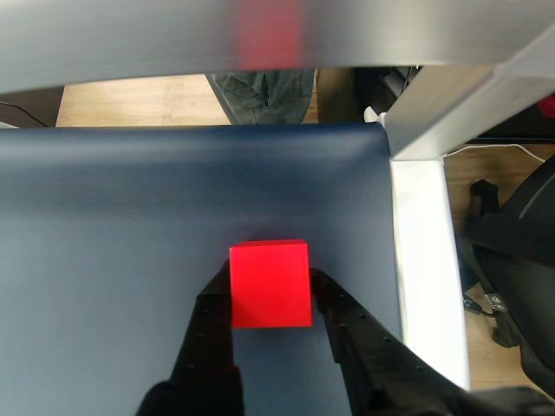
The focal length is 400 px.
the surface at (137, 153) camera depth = 0.186 m.
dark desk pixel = (113, 260)
